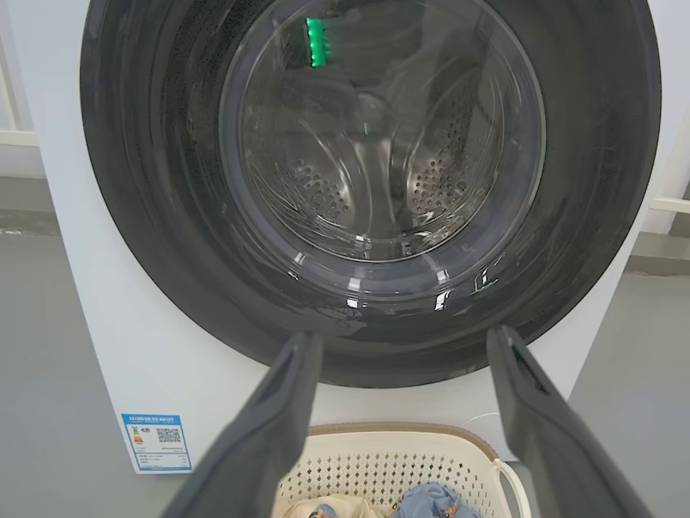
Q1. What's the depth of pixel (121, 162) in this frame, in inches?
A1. 14.5 inches.

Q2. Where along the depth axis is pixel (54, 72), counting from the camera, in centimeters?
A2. 36.1 centimeters.

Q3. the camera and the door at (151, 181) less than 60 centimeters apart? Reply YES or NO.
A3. YES.

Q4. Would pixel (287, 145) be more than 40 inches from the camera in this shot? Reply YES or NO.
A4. NO.

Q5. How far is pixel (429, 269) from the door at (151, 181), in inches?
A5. 11.0 inches.

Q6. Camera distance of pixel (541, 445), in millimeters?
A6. 72 millimeters.

